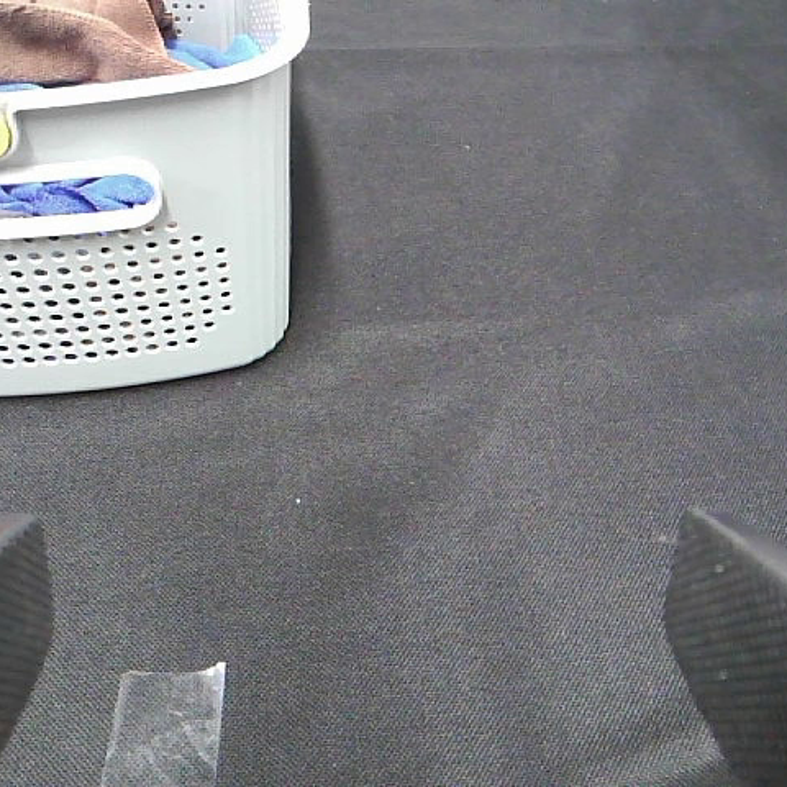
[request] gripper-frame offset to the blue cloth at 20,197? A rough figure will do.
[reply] My fingers reach the blue cloth at 20,197 once I move 168 mm left, 2 mm up and 316 mm forward.
